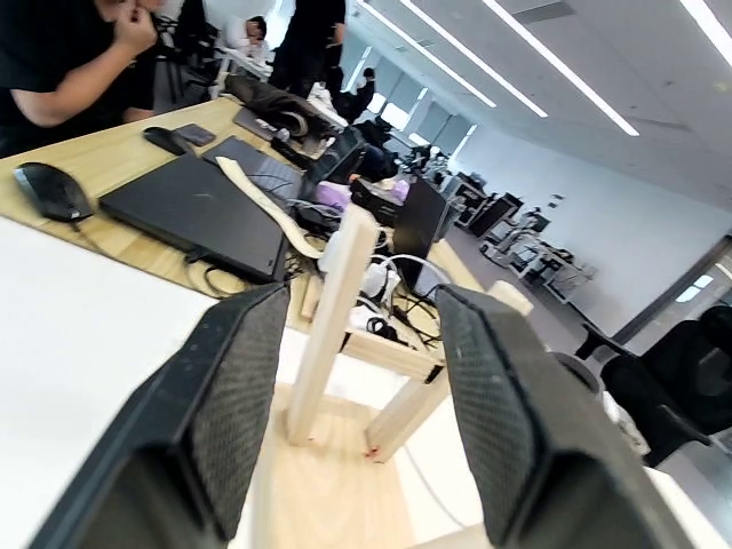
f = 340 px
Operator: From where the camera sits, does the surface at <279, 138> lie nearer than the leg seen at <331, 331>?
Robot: no
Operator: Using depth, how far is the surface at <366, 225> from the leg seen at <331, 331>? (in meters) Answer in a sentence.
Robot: The vector from the surface at <366, 225> to the leg seen at <331, 331> has a length of 0.087 m.
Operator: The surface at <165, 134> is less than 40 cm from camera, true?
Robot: no
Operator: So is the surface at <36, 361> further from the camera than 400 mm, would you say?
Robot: no
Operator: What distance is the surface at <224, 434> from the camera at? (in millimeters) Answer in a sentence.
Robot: In this image, the depth of the surface at <224, 434> is roughly 62 mm.
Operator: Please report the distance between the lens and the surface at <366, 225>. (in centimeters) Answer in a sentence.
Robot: The depth of the surface at <366, 225> is 23.1 cm.
